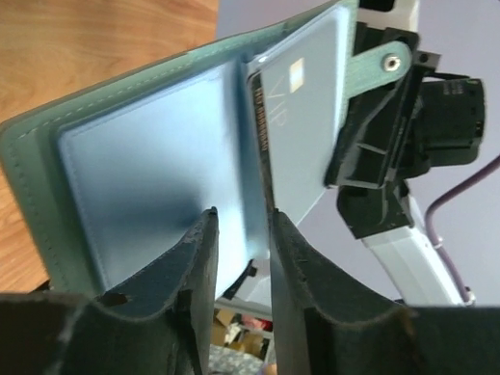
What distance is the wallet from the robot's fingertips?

It measures 0.035 metres.

